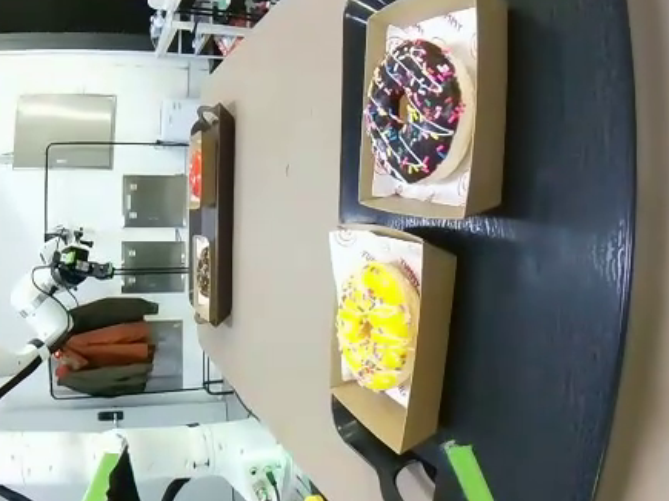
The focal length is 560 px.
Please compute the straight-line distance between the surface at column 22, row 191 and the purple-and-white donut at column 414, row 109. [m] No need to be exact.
4.1 m

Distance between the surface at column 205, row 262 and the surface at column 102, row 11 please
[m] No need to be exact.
3.9 m

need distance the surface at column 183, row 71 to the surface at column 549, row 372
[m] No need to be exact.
4.4 m

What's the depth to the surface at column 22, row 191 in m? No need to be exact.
3.7 m

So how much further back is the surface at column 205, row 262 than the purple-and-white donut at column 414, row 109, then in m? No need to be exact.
0.6 m

